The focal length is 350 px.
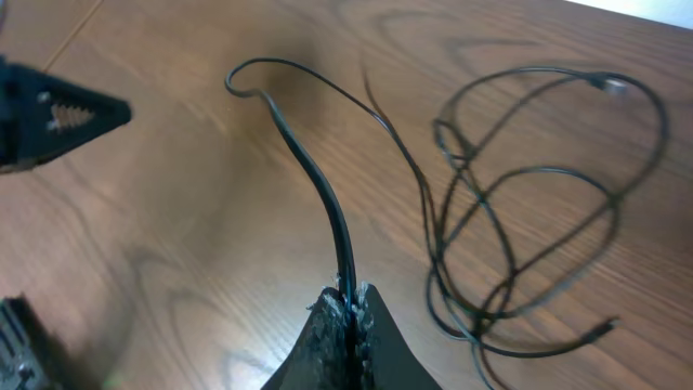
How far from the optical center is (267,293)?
1.363ft

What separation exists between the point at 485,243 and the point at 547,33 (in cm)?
25.9

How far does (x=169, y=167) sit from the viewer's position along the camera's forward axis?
1.725 feet

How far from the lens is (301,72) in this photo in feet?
1.65

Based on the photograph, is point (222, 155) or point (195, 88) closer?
point (222, 155)

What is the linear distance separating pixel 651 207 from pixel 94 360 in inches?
26.26

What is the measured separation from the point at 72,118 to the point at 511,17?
47.4 centimetres

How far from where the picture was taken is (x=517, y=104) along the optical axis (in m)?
0.39

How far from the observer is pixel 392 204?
401 mm

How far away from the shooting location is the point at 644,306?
0.30m

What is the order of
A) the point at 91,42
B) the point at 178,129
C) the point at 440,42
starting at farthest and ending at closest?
1. the point at 91,42
2. the point at 178,129
3. the point at 440,42

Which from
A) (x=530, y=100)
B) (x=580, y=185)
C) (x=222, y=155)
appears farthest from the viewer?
(x=222, y=155)

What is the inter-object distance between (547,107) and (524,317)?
223 millimetres

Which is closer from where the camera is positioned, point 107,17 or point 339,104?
point 339,104

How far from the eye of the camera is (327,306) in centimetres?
8.4

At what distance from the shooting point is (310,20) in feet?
1.73

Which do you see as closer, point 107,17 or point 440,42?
point 440,42

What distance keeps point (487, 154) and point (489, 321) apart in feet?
0.57

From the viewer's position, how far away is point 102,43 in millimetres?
682

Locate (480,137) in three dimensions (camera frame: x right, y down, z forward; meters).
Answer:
(0.154, -0.063, 0.393)

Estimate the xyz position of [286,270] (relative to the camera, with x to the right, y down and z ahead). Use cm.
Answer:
(-6.7, 9.1, 41.7)

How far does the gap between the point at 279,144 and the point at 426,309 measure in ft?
0.91

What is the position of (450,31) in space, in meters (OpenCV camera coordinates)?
(0.138, -0.205, 0.446)
